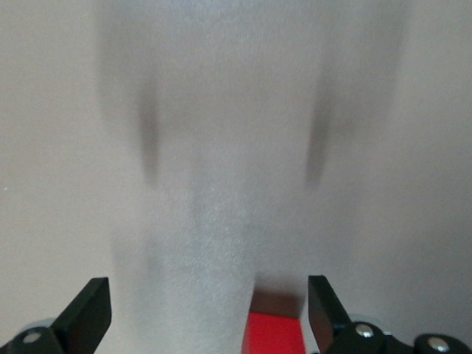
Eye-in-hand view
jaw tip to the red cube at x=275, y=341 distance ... 8cm
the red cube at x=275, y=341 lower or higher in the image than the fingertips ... lower
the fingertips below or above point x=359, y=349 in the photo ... above
